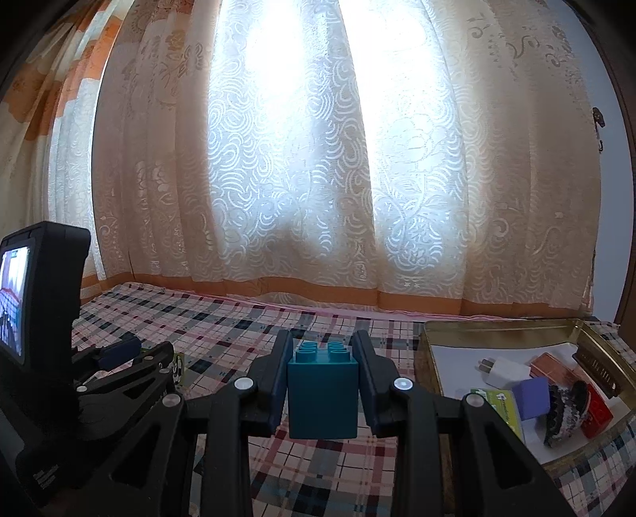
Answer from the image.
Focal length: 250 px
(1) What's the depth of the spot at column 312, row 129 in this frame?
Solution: 31.2 cm
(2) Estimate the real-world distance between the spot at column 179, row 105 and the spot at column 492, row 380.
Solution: 62.4 cm
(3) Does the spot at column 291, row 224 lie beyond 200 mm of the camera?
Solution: yes
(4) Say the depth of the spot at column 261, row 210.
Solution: 40.0 cm
